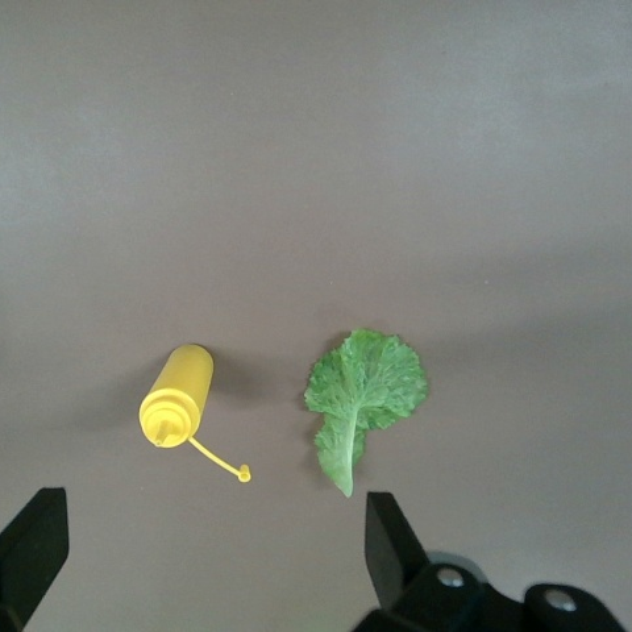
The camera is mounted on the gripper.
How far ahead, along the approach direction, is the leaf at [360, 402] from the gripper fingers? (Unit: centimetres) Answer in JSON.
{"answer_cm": 34.4}
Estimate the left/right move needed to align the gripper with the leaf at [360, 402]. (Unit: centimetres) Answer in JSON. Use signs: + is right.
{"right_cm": 12.0}
